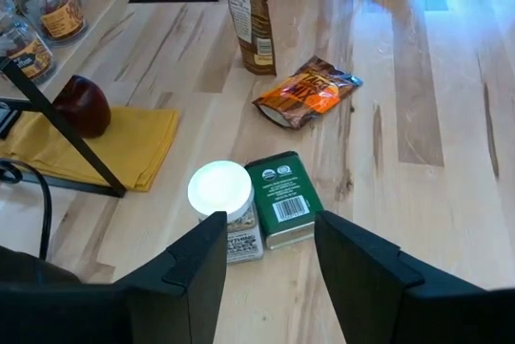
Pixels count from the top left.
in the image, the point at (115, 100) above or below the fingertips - above
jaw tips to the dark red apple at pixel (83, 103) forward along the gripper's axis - 26 cm
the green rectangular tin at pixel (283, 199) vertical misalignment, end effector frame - down 6 cm
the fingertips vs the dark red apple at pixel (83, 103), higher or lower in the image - lower
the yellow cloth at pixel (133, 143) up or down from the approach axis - down
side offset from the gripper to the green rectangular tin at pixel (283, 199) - right 3 cm
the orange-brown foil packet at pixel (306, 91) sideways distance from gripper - right 8 cm
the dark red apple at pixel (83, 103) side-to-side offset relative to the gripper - left 19 cm
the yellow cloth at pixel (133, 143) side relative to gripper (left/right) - left
